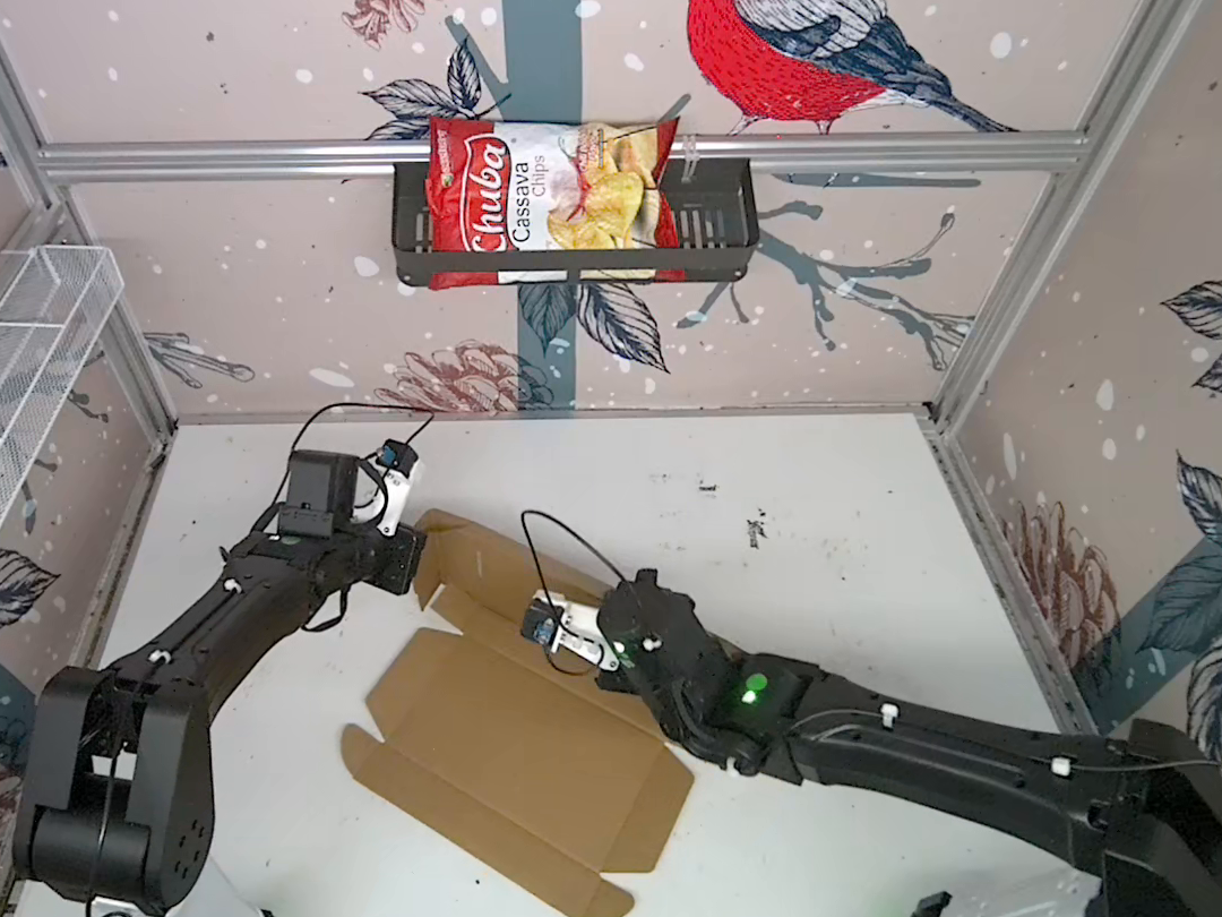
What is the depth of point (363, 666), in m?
0.97
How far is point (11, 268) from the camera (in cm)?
88.4
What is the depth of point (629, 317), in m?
1.17
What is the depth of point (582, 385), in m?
1.25
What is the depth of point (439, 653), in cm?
97.5
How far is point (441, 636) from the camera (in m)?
0.99
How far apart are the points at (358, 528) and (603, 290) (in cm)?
52.5
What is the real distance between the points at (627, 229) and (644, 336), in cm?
31.5
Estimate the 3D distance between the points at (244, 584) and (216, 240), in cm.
62.3
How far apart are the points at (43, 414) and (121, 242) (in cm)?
34.5
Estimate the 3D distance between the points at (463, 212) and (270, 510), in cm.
39.3
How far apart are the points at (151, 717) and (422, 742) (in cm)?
48.8
